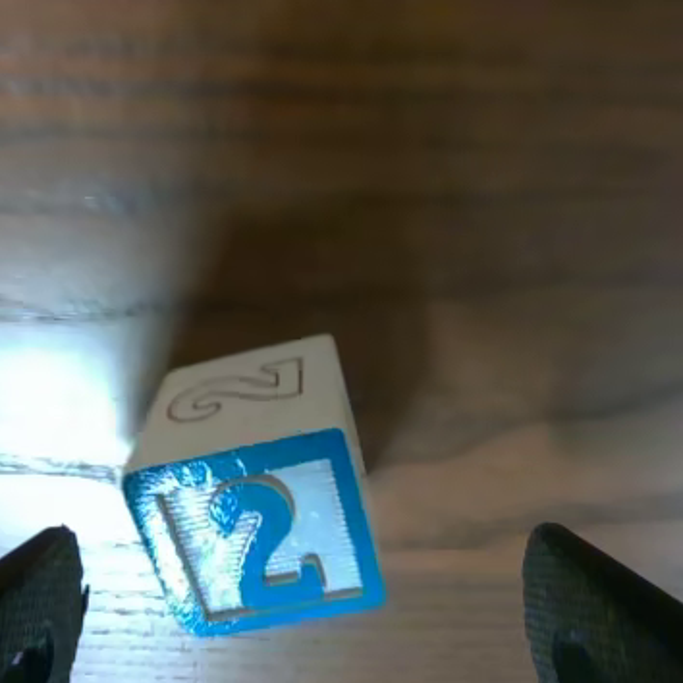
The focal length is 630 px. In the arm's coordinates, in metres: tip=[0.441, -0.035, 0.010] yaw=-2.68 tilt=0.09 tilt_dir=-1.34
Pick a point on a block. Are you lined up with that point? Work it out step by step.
Block: pixel (244, 471)
Where the gripper would land: (293, 574)
Gap right in the image ≈ -0.006 m
Gap up in the image ≈ 0.023 m
Image right, in the arm's axes = (cos(yaw), sin(yaw)) = (cos(-2.68), sin(-2.68)) = (-0.895, -0.445)
Image up, in the arm's axes = (-sin(yaw), cos(yaw)) = (0.445, -0.895)
Move = gap right × image right + gap up × image up = -0.006 × (-0.895, -0.445) + 0.023 × (0.445, -0.895) = (0.016, -0.018) m
Goal = tip + move = (0.441, -0.035) + (0.016, -0.018) = (0.457, -0.053) m
Distance to move = √(0.016² + (-0.018)²) = 0.024 m
Lined up (within 0.02 m)? 0.024 ≥ 0.02, so no
